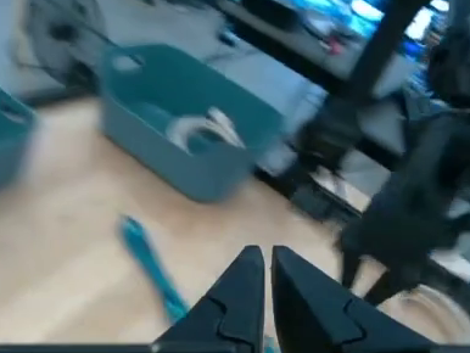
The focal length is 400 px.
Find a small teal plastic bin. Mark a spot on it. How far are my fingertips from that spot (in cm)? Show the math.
Where the fingertips would meet: at (265, 259), depth ≈ 11.0 cm
Small teal plastic bin: at (161, 87), depth ≈ 70.8 cm
Ahead = object depth − fingertip depth = 70.8 − 11.0 = 59.8 cm
Right of the fingertips ≈ -13.1 cm
Down from the fingertips ≈ -20.4 cm
Total distance = √(ahead² + right² + down²) = √(59.8² + (-13.1)² + (-20.4)²) = 64.5 cm
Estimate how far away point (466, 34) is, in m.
0.313
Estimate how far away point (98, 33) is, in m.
2.233
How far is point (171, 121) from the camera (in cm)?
71.2
